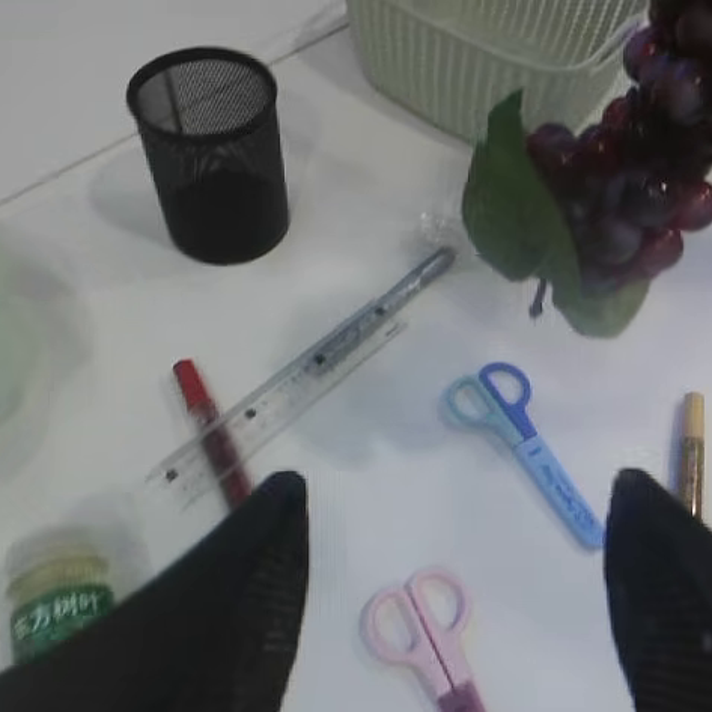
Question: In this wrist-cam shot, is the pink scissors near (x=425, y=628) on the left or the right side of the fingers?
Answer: Should be left.

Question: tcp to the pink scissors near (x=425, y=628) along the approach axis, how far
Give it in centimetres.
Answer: Roughly 18.2 cm.

